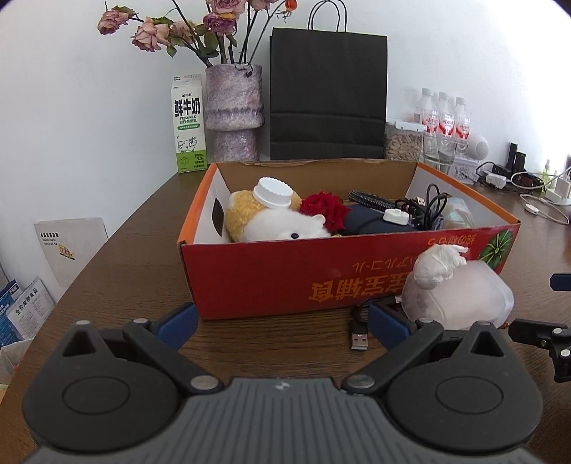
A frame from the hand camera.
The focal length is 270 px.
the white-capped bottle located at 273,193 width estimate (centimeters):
3.9
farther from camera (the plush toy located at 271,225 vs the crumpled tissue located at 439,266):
plush toy
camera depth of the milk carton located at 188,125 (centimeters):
53.8
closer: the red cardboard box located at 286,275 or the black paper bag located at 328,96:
red cardboard box
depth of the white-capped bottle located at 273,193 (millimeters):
255
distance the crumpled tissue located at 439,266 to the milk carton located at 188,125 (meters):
0.567
